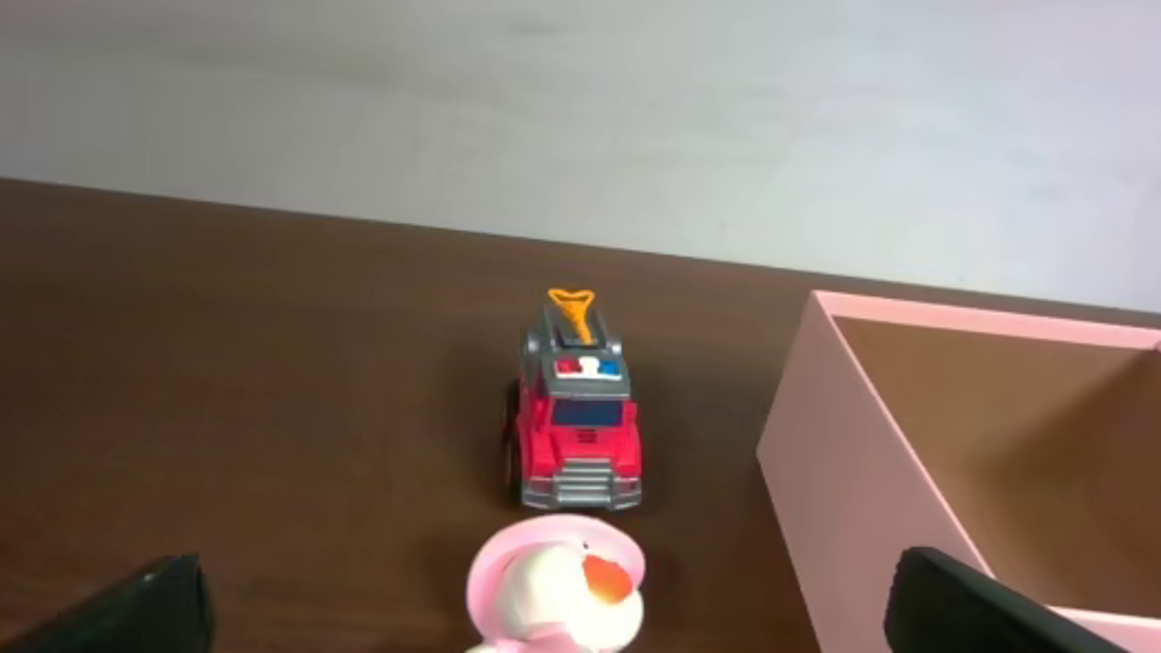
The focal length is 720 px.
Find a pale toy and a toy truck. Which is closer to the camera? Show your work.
Pale toy: at (560, 565), depth ≈ 25.2 cm
Toy truck: at (569, 432), depth ≈ 31.9 cm
Comparison: 25.2 < 31.9
Closer: pale toy
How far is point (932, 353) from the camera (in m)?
0.36
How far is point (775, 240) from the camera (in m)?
0.63
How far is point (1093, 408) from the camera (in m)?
0.38
